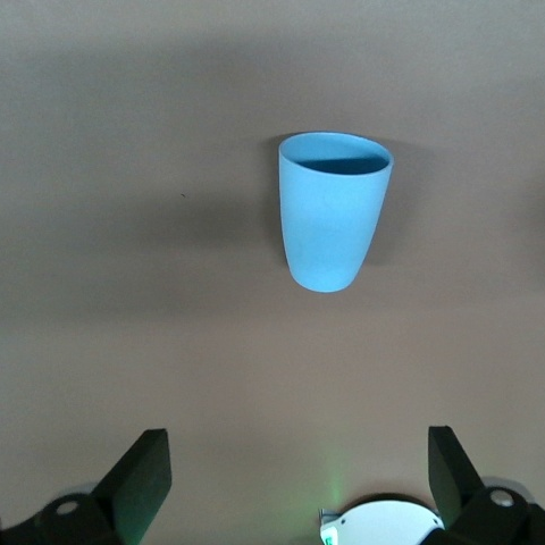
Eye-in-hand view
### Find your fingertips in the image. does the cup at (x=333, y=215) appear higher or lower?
In the image, the cup at (x=333, y=215) appears higher than the fingertips.

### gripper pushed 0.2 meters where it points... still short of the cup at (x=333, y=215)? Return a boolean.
False

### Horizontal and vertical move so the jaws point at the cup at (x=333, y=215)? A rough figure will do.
0.02 meters to the right and 0.08 meters up, then it's aligned.

